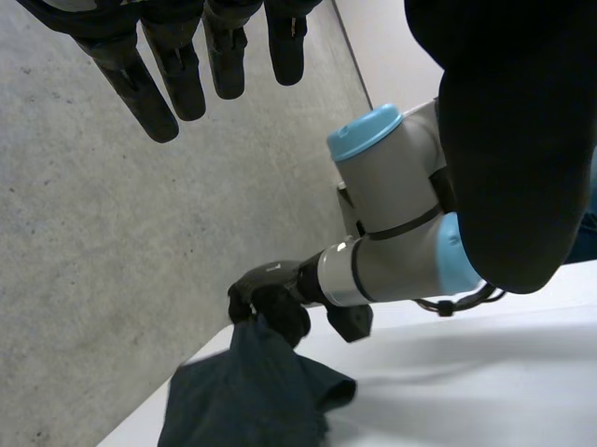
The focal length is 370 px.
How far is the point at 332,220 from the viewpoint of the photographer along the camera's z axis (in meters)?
1.592

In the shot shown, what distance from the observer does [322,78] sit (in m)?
1.874

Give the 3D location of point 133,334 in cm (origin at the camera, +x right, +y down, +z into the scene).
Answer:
(-33.1, 21.7, 72.9)

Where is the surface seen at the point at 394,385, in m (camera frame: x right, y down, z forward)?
(0.124, 0.208, 0.476)

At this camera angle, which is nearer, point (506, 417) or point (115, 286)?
point (506, 417)

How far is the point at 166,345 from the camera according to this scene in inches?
30.92

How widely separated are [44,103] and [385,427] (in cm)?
79.3

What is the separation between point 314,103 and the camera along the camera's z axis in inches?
67.85

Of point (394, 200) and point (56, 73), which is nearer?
point (394, 200)

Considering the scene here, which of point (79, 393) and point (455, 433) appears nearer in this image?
point (455, 433)

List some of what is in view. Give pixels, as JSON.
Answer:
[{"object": "garment", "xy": [242, 391]}]

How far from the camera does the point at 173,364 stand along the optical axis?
2.584 feet

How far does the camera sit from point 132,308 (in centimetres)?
74.0

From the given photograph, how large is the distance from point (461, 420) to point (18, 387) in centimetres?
62.2

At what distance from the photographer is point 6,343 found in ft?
1.818

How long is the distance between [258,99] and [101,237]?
2.660 feet

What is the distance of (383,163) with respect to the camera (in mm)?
301

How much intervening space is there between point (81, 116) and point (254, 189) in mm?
538
